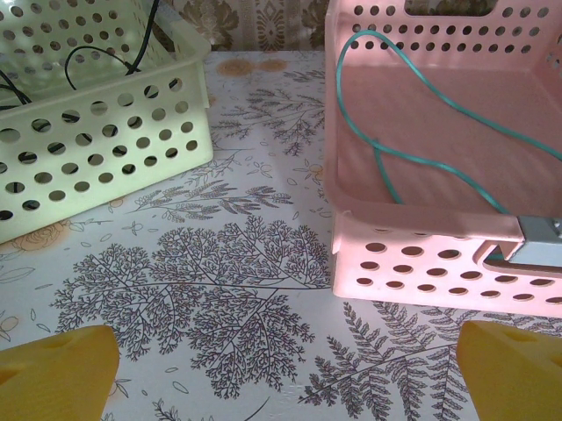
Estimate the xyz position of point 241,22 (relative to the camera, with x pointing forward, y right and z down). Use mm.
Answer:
(396, -49, -219)

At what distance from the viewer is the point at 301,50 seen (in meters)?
0.39

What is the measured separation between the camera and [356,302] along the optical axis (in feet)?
0.61

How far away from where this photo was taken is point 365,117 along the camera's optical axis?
0.940 feet

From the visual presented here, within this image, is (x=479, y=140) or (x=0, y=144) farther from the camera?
(x=479, y=140)

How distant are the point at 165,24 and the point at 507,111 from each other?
0.28 meters

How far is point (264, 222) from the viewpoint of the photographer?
223 millimetres

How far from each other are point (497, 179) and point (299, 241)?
0.15 meters

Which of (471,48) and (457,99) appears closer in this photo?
(457,99)

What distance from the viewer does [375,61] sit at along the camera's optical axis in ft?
1.12

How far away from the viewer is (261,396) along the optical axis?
15.5 cm

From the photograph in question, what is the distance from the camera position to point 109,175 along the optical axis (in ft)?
0.73

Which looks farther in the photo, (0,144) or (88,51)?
(88,51)

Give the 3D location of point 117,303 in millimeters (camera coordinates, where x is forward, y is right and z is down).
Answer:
(187, -91, 51)

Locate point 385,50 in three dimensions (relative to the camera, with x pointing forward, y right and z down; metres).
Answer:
(0.335, 0.101, -0.157)

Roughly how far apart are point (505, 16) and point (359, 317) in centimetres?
31.4

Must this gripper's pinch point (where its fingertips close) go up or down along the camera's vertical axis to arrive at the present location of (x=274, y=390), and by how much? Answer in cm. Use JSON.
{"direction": "down", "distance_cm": 4.7}

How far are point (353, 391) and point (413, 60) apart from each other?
1.018 feet

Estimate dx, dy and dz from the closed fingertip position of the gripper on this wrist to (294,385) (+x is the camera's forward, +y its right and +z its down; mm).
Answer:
(65, 4, 46)

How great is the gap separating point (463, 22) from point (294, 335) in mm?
321

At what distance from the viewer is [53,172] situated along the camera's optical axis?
196 millimetres

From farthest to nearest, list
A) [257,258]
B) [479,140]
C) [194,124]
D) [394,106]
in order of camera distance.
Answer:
[394,106]
[479,140]
[194,124]
[257,258]

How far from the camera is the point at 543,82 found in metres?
0.31

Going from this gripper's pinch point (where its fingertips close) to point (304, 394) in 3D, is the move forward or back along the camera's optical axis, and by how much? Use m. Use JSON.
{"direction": "forward", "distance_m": 0.062}

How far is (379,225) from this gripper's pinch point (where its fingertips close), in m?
0.05

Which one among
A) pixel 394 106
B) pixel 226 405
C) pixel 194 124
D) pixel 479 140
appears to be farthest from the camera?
pixel 394 106
